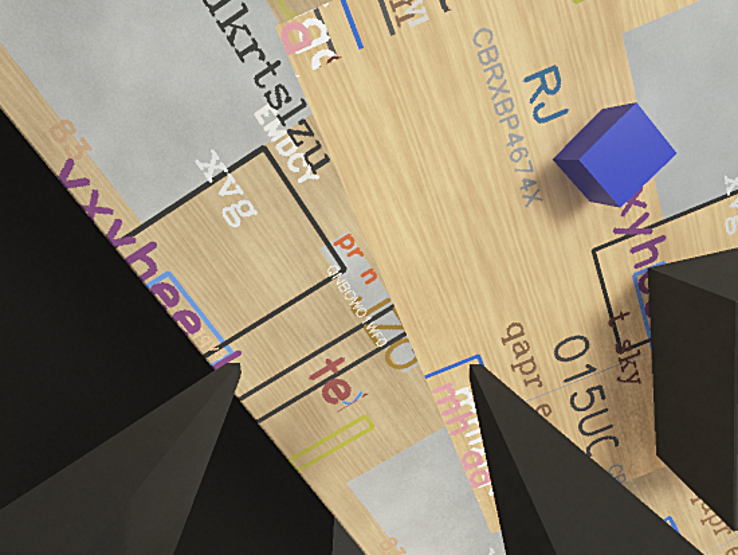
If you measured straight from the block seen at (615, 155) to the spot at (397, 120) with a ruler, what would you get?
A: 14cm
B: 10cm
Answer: B
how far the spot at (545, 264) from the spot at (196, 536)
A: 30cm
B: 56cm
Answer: B
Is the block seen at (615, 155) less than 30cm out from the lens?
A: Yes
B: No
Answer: A
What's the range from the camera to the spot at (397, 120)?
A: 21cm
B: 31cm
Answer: A
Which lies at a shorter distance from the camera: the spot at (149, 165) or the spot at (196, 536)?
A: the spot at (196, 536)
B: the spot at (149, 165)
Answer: B
